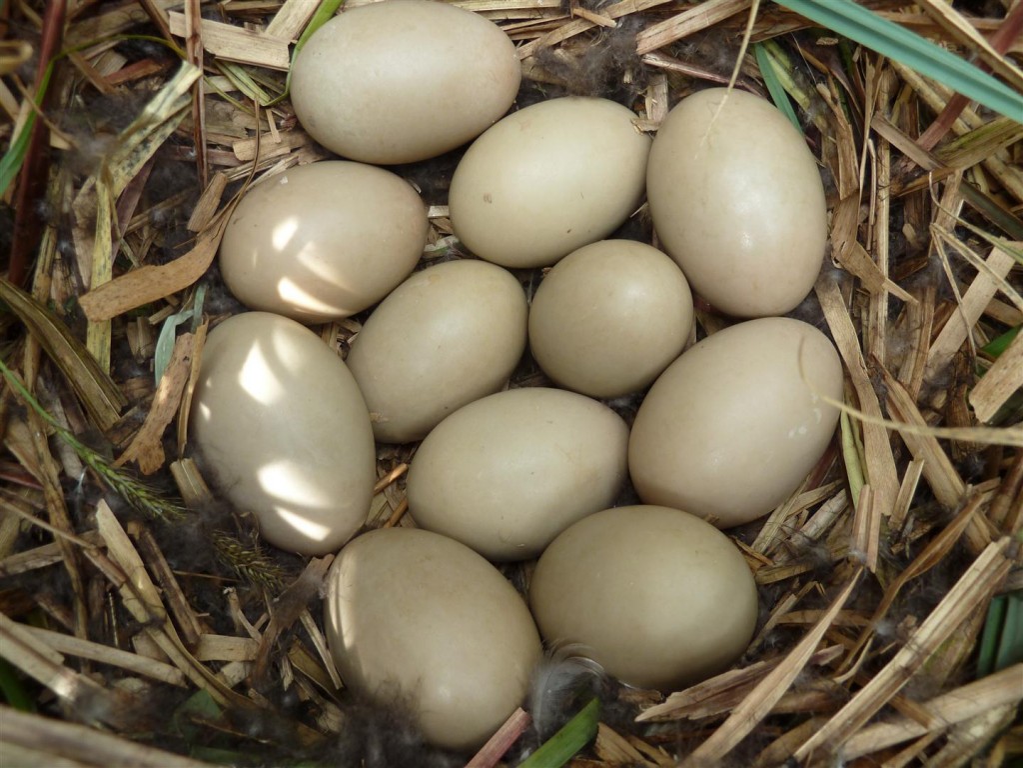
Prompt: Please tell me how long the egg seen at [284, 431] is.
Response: 58 mm.

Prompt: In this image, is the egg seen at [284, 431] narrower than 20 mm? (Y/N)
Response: N.

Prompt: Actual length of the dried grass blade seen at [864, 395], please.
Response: 57 mm.

